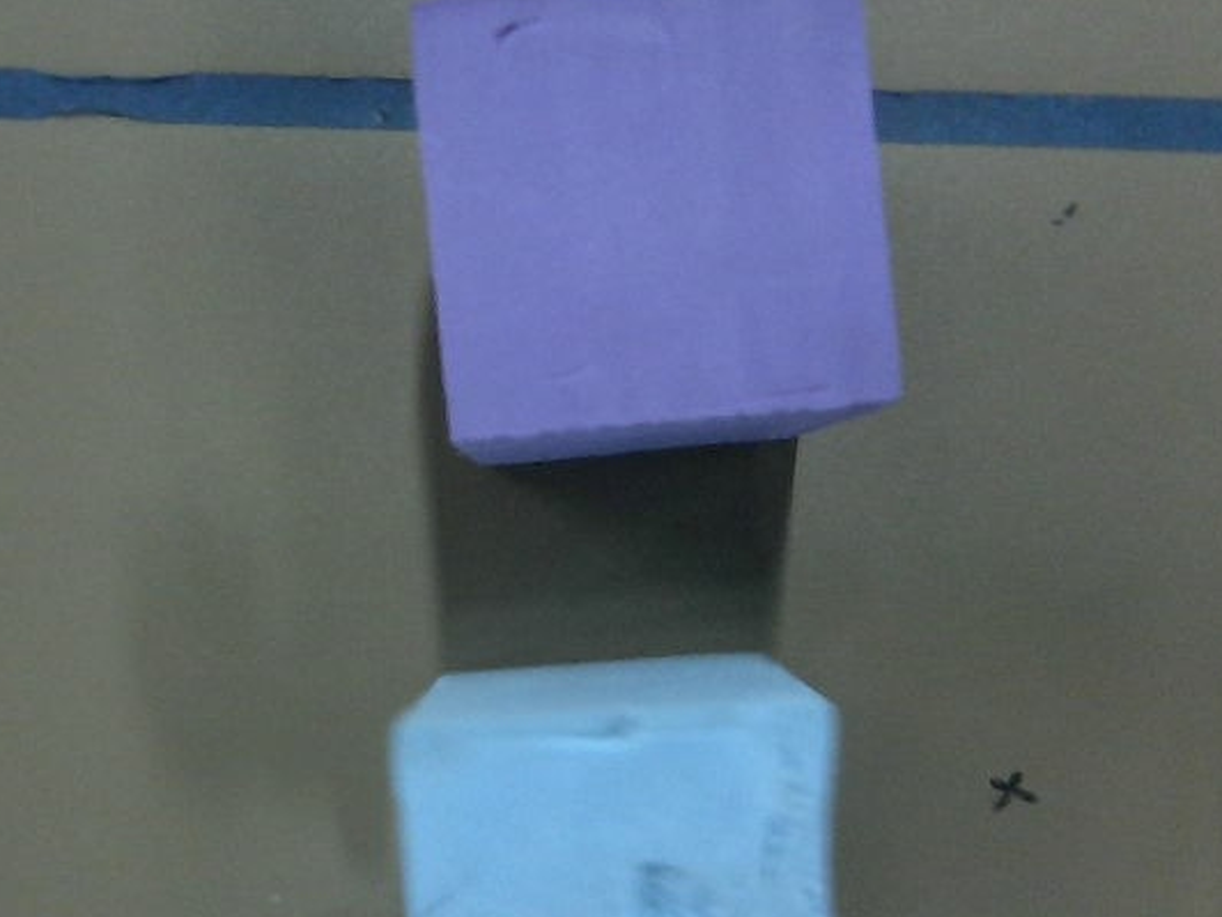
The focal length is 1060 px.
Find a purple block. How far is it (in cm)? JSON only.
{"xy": [653, 205], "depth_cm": 13.8}
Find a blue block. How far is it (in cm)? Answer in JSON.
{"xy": [619, 851], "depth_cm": 13.7}
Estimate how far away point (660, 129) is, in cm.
13.9
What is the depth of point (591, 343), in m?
0.138
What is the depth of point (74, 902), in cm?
19.9
